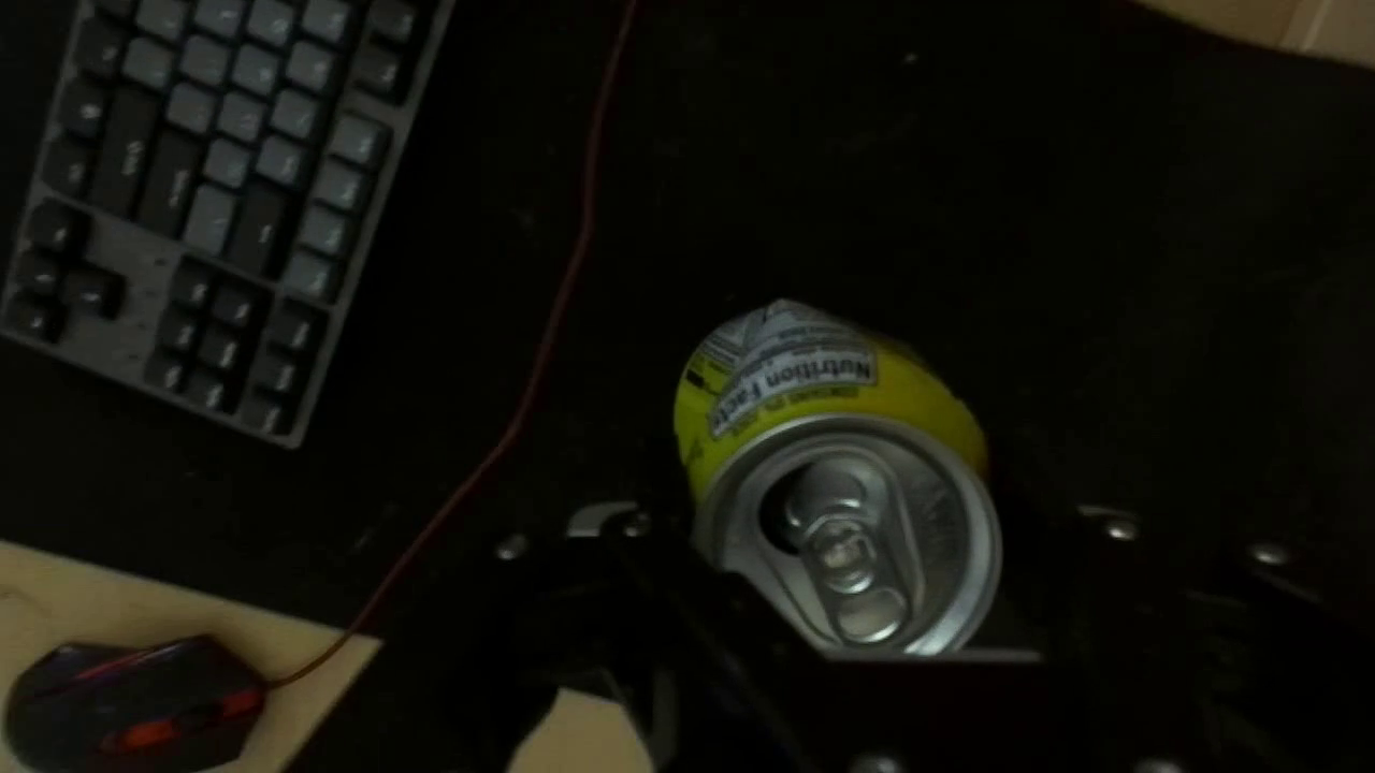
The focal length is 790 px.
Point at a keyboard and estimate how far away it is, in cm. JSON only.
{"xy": [236, 103], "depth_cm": 29.8}
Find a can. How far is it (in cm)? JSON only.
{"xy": [833, 449], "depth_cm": 13.8}
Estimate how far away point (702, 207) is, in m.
0.353
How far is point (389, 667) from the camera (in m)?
0.091
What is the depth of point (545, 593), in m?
0.111
